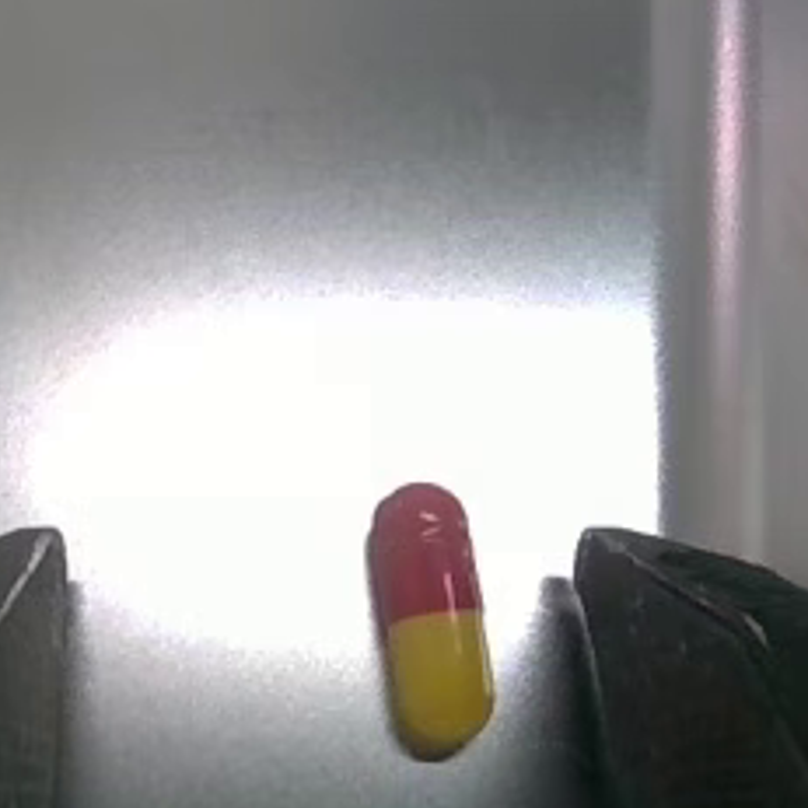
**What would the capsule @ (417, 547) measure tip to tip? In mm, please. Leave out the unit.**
21

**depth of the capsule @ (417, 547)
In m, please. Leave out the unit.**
0.106

